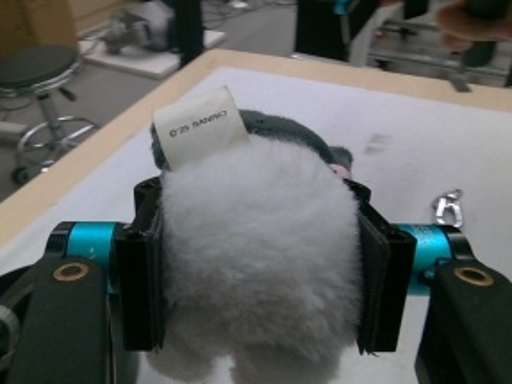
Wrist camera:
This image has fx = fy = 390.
How wide does the paper label at (198, 124) measure?
A) 0.4 inches B) 0.8 inches
B
Which has the lower depth value, the paper label at (198, 124) or the white fluff at (261, 265)?
A) the paper label B) the white fluff
B
